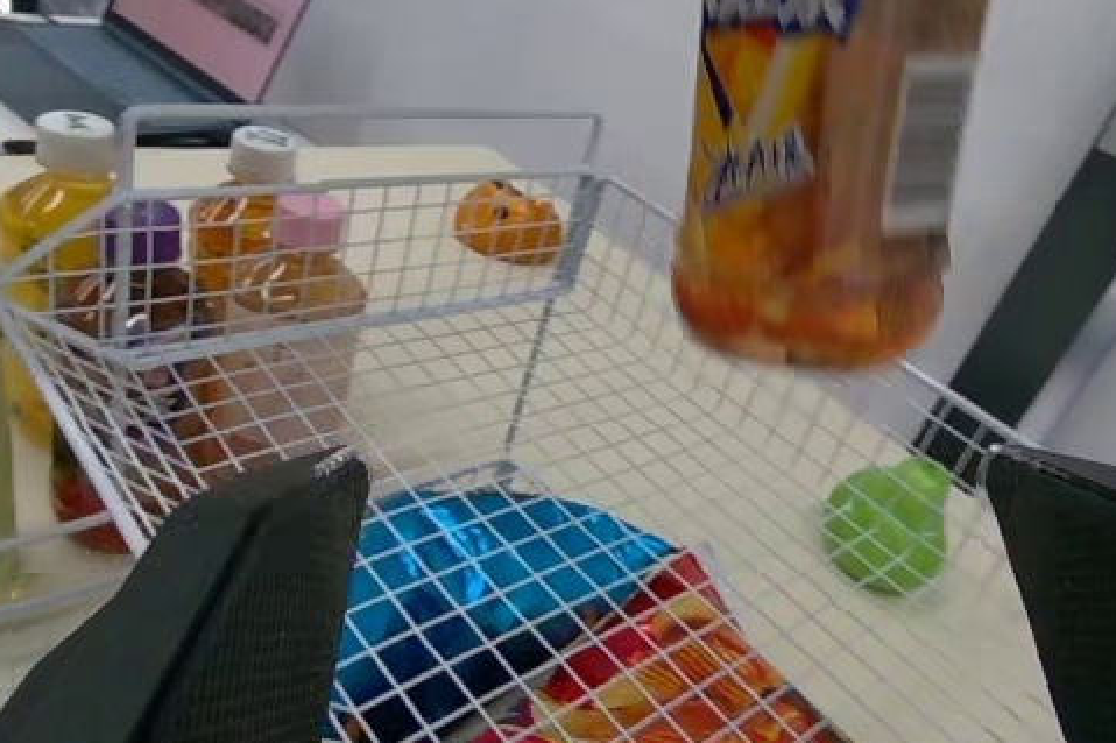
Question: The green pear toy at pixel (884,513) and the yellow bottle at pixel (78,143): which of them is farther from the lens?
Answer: the green pear toy

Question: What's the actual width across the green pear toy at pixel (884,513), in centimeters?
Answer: 7.0 centimeters

